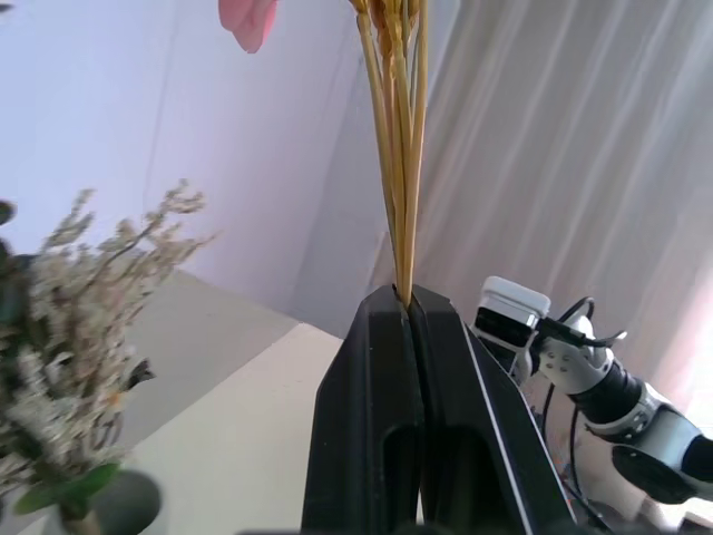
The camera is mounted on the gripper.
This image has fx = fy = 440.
A string stretched from the point at (612, 436) to the point at (108, 378) would measure 41 cm.
The distance between the camera and the point at (618, 463) comes out to 40 cm.
Looking at the point at (148, 126) and the point at (108, 378), the camera sits closer to the point at (108, 378).
